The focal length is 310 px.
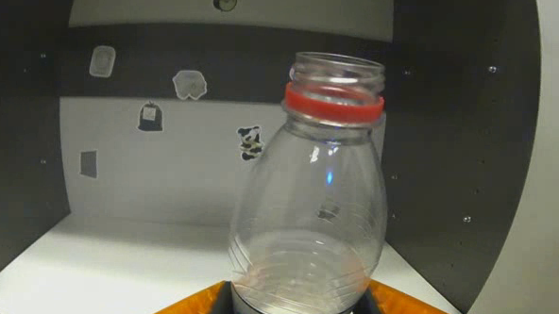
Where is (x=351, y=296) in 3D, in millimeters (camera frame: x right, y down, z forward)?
(27, 63, 104)

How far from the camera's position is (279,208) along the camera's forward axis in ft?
0.317

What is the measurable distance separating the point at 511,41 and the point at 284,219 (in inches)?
9.61

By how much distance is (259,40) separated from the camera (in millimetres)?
374

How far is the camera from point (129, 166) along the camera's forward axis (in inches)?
15.74

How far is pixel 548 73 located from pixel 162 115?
16.73 inches

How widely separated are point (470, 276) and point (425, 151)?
0.174 meters

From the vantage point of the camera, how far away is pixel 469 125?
0.817 feet

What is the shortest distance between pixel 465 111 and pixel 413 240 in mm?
195

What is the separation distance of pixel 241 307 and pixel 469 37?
31.6 centimetres

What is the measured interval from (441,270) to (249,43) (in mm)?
395

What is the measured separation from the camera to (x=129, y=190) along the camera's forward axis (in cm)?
41.0

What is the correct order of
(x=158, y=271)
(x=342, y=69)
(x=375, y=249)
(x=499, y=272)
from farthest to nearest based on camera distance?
(x=158, y=271), (x=499, y=272), (x=375, y=249), (x=342, y=69)

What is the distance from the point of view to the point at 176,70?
372mm

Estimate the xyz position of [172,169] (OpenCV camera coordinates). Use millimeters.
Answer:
(-152, 21, 409)

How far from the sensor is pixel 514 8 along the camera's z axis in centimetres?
16.4

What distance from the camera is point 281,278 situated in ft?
0.320

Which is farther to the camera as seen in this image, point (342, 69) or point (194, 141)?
point (194, 141)

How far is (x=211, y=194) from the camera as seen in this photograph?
42.6 centimetres

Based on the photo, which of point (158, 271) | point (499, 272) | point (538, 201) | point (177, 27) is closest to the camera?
point (538, 201)

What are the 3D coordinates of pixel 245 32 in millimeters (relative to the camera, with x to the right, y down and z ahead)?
(-46, -187, 369)

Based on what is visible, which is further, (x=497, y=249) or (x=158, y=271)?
(x=158, y=271)

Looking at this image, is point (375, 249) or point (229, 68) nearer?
point (375, 249)
